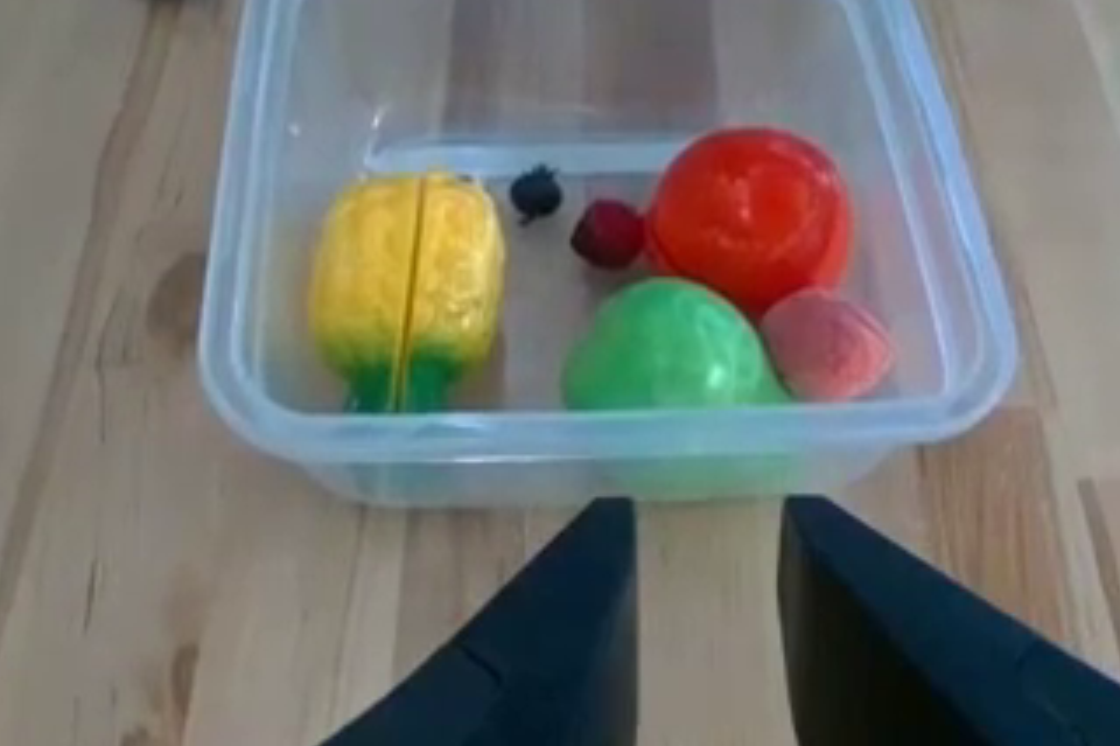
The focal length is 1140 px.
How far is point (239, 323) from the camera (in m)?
0.22
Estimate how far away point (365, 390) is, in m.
0.27
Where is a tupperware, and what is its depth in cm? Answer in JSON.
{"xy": [491, 33], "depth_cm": 32.6}
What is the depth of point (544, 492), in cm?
26.9
